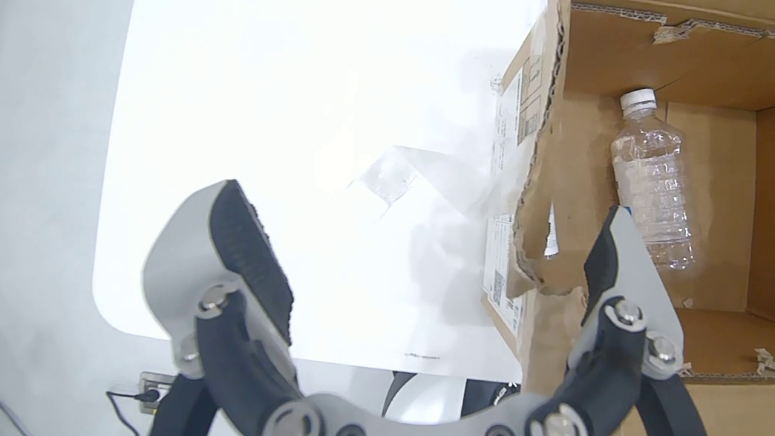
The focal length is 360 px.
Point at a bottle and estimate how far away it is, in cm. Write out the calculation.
Position in the image: (648, 146)
Endpoints: (641, 89), (661, 270)
Apparent size = √((661 − 641)² + (270 − 89)²) = 182 px
Real size ≈ 18.0 cm
Distance from the camera = focal length × real size / apparent size = 360 × 18.0 / 182 = 35.6 cm
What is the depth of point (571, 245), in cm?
37.5
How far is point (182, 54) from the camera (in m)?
0.369
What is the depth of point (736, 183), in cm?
37.2
